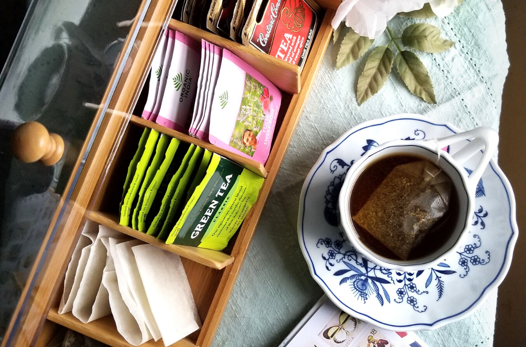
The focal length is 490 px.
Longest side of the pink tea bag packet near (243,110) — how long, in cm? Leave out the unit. 7.1
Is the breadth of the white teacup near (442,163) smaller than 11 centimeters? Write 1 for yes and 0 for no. 1
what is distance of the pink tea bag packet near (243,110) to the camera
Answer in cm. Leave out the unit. 33.3
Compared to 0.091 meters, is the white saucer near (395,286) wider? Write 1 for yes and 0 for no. 1
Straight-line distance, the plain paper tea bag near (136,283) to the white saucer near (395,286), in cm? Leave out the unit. 18.1
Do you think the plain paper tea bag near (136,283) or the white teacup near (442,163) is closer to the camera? white teacup
